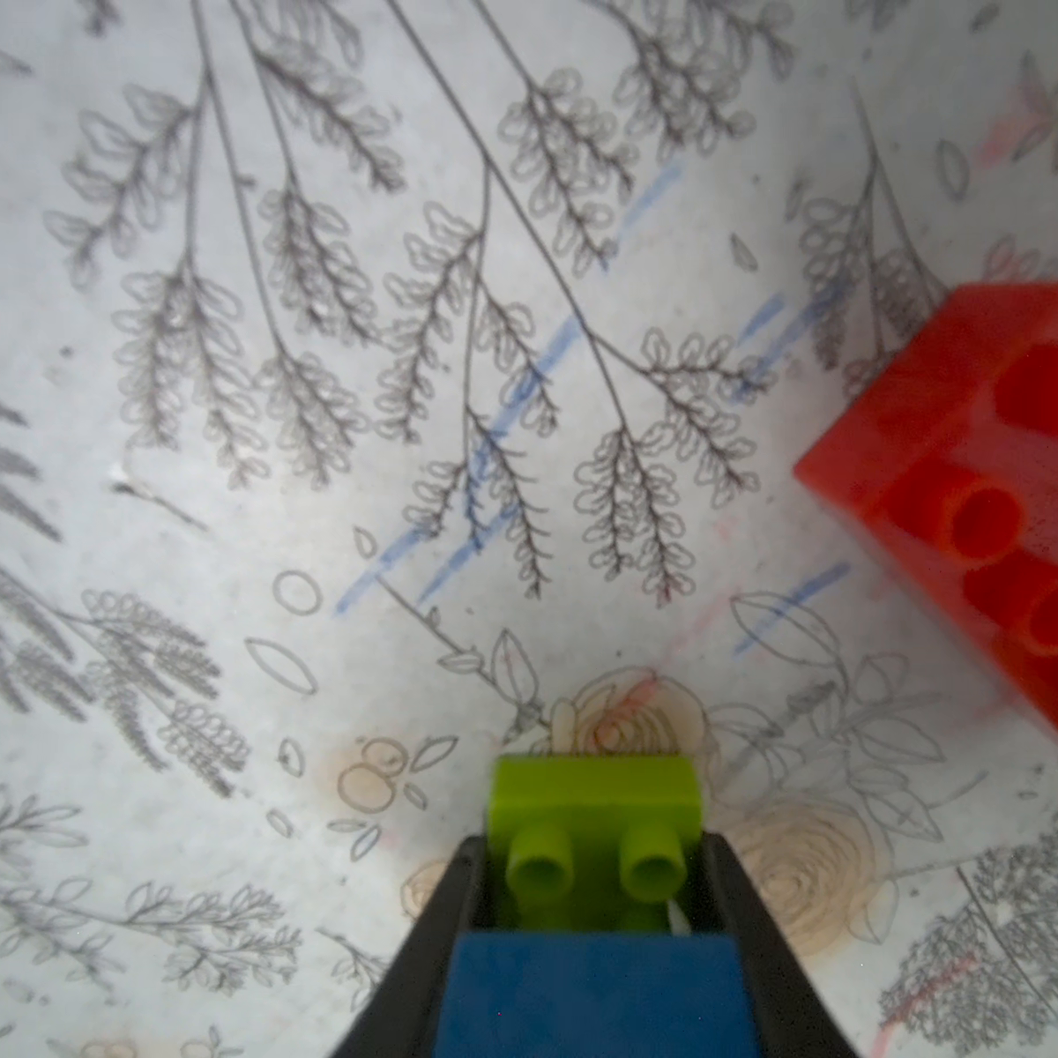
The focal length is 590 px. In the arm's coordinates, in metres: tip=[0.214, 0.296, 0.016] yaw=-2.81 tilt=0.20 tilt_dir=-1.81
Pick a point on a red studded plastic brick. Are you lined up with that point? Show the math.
Red studded plastic brick: pixel (1037, 493)
Where the gripper would land: (595, 866)
Error right in the image ~ 0.047 m
Error up in the image ~ 0.061 m
Image right, in the arm's axes = (cos(yaw), sin(yaw)) = (cos(-2.81), sin(-2.81)) = (-0.946, -0.326)
Image up, in the arm's axes = (-sin(yaw), cos(yaw)) = (0.326, -0.946)
Move = error right * image right + error up * image up = 0.047 * (-0.946, -0.326) + 0.061 * (0.326, -0.946) = (-0.025, -0.073) m
New position = tip + move = (0.214, 0.296) + (-0.025, -0.073) = (0.189, 0.223) m
Length of the move = sqrt((-0.025)**2 + (-0.073)**2) = 0.077 m
Lined up (within 0.02 m)? 0.077 >= 0.02, so no
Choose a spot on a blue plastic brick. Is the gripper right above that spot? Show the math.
Blue plastic brick: pixel (583, 984)
Where the gripper would land: (595, 866)
Error right in the image ~ -0.004 m
Error up in the image ~ 0.013 m, after correcting for the viewing angle (in raw pixels, the point is below the landing spot)
Image right, in the arm's axes = (cos(yaw), sin(yaw)) = (cos(-2.81), sin(-2.81)) = (-0.946, -0.326)
Image up, in the arm's axes = (-sin(yaw), cos(yaw)) = (0.326, -0.946)
Move = error right * image right + error up * image up = -0.004 * (-0.946, -0.326) + 0.013 * (0.326, -0.946) = (0.008, -0.011) m
New position = tip + move = (0.214, 0.296) + (0.008, -0.011) = (0.222, 0.285) m
Length of the move = sqrt(0.008**2 + (-0.011)**2) = 0.014 m
Lined up (within 0.02 m)? 0.014 < 0.02, so yes
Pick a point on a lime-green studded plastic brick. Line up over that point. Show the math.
Lime-green studded plastic brick: pixel (596, 803)
Where the gripper would land: (595, 866)
Error right in the image ~ 0.000 m
Error up in the image ~ 0.015 m
Image right, in the arm's axes = (cos(yaw), sin(yaw)) = (cos(-2.81), sin(-2.81)) = (-0.946, -0.326)
Image up, in the arm's axes = (-sin(yaw), cos(yaw)) = (0.326, -0.946)
Move = error right * image right + error up * image up = 0.000 * (-0.946, -0.326) + 0.015 * (0.326, -0.946) = (0.005, -0.014) m
New position = tip + move = (0.214, 0.296) + (0.005, -0.014) = (0.219, 0.282) m
Length of the move = sqrt(0.005**2 + (-0.014)**2) = 0.015 m
Already lined up (within 0.02 m)? 0.015 < 0.02, so yes
